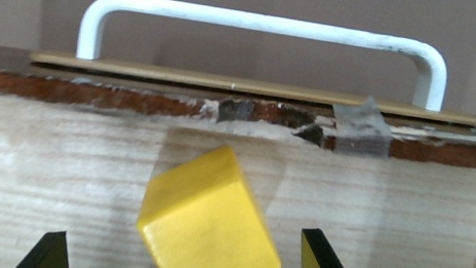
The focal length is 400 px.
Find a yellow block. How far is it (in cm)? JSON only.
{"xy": [206, 228], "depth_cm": 16.6}
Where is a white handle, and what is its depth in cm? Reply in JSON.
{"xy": [263, 24], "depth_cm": 17.0}
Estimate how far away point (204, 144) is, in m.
0.208
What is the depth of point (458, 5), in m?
0.314
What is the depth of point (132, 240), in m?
0.219
